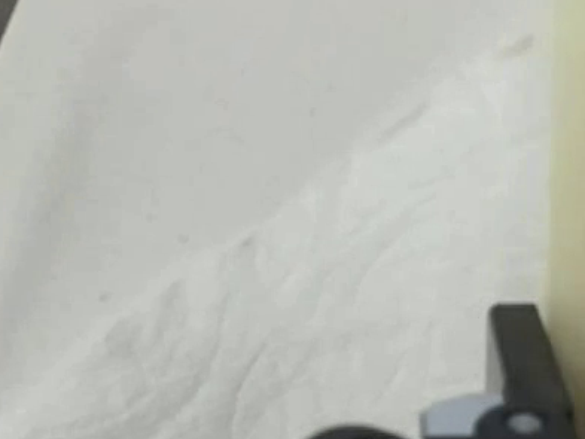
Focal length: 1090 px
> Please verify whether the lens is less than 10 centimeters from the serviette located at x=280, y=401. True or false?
false
